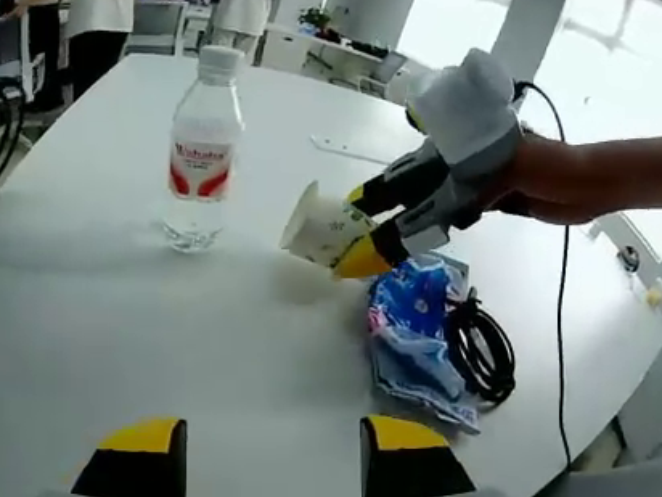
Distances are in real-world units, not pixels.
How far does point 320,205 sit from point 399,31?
4945 millimetres

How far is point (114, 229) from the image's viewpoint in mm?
272

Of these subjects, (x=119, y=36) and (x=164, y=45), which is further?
(x=164, y=45)

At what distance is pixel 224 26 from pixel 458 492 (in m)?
2.824

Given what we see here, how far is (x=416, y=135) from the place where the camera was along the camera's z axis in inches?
35.54

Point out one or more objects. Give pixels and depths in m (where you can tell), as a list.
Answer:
- white table (103,341): 0.192 m
- flat white strip (354,147): 0.631 m
- white paper cup (322,227): 0.268 m
- clear water bottle (204,147)
- coiled black cable (481,348)

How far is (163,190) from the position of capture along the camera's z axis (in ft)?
1.111

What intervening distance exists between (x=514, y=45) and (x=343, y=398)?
11.598 feet

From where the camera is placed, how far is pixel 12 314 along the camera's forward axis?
16.7cm

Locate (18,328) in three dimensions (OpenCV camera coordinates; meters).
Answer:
(-0.225, 0.056, 0.163)

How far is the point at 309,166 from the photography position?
0.499m

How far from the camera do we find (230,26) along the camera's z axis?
83.40 inches

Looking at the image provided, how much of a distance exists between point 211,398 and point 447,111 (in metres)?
0.241

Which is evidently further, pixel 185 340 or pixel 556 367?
pixel 556 367

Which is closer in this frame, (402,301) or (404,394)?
(404,394)

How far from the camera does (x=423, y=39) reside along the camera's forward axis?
12.099 ft

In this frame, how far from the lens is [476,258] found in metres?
0.483

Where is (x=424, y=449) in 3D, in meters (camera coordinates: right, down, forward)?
(0.027, 0.051, 0.075)
